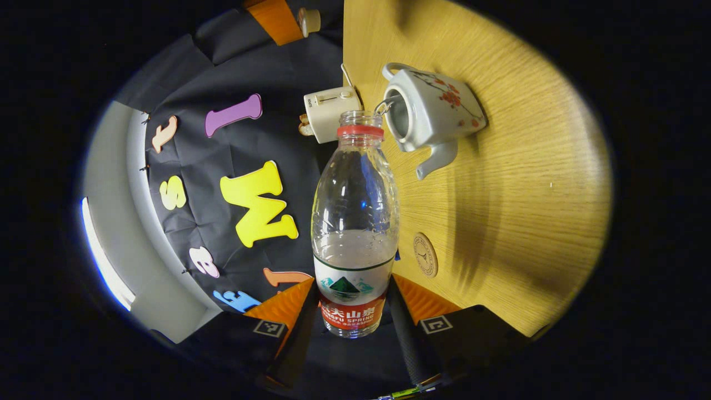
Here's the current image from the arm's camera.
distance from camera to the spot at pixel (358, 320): 10.5 centimetres
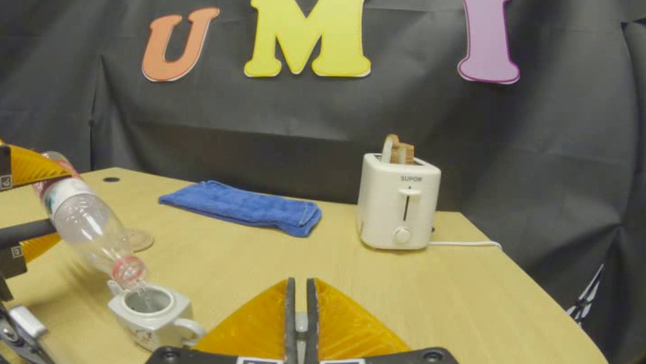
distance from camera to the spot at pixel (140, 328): 16.1 centimetres
